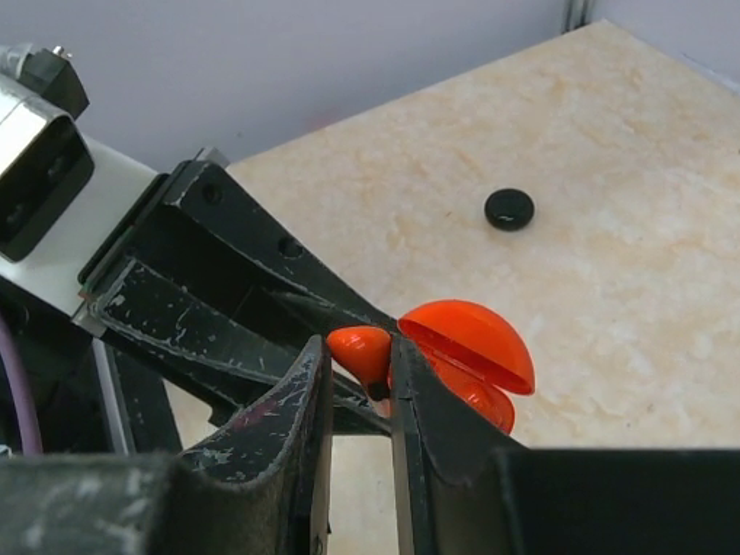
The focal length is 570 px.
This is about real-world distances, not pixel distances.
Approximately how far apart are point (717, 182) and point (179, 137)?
1.983 ft

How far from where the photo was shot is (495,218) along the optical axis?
560 millimetres

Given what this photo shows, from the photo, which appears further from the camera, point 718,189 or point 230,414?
point 718,189

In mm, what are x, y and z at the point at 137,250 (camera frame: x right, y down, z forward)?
(-77, -9, 191)

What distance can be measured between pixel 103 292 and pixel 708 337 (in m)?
0.466

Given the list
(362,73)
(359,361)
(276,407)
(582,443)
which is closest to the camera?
(276,407)

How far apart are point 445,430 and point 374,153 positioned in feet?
1.977

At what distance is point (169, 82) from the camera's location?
0.641m

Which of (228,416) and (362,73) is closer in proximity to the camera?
(228,416)

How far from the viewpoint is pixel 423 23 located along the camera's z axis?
732 mm

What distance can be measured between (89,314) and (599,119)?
2.044 feet

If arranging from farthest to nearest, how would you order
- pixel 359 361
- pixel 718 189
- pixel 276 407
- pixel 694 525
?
pixel 718 189, pixel 359 361, pixel 276 407, pixel 694 525

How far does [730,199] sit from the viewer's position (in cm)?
55.6

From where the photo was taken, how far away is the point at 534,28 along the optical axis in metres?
0.815

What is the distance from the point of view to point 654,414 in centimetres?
43.1

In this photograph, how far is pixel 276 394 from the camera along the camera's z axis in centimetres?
10.4

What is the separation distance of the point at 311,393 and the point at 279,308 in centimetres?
12.3

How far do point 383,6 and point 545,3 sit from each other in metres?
0.262

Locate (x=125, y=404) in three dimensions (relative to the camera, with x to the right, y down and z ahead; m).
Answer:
(-0.213, 0.111, 0.500)

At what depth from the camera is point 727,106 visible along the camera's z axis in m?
0.644

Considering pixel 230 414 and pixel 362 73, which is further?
pixel 362 73

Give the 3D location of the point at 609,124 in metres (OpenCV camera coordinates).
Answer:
(0.278, -0.178, 0.648)

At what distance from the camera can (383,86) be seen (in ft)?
2.528
